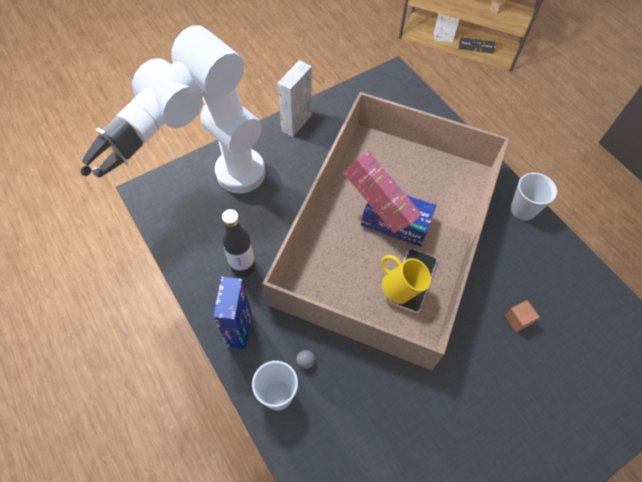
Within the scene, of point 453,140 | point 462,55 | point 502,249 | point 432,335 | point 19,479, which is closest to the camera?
point 432,335

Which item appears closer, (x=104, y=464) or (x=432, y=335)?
(x=432, y=335)

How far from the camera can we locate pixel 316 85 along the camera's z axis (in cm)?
258.9

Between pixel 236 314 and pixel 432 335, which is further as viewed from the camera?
pixel 432 335

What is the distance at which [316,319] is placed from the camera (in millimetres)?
1163

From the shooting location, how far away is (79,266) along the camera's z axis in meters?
2.094

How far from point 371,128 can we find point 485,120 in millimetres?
1242

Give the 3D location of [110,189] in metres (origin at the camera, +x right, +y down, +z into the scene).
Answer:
(-0.919, -0.226, 2.274)

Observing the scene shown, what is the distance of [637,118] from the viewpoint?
220.2cm

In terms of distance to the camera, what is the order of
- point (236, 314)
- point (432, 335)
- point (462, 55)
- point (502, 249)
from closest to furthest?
point (236, 314), point (432, 335), point (502, 249), point (462, 55)

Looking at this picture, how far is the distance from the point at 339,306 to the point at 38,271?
57.41 inches

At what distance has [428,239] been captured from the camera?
1.301m

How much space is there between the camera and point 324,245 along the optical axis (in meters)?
1.289

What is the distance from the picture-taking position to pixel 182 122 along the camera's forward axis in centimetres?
108.0

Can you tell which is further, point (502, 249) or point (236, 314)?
point (502, 249)

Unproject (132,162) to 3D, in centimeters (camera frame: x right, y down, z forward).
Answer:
(-85.0, -35.2, 234.5)

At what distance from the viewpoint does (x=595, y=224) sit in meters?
2.225

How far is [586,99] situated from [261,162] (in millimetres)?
1961

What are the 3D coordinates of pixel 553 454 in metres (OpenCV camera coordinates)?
(0.476, 0.436, 1.067)

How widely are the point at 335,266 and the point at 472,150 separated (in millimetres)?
492

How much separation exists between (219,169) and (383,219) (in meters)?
0.455

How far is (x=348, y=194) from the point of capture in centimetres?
136.2

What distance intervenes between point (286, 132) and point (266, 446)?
0.820 meters
